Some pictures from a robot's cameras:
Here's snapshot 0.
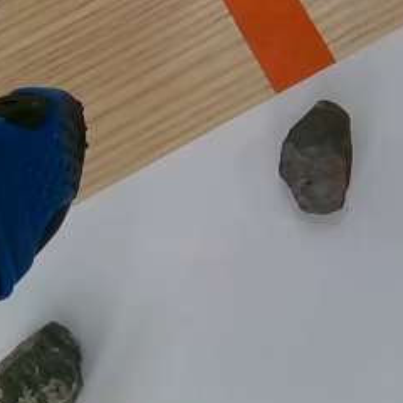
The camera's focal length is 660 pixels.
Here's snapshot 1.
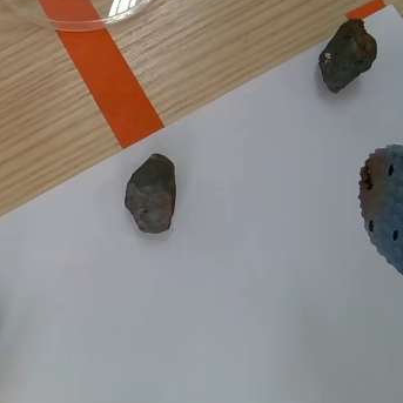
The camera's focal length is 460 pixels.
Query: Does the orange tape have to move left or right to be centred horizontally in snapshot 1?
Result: Right
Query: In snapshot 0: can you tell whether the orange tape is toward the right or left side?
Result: Right
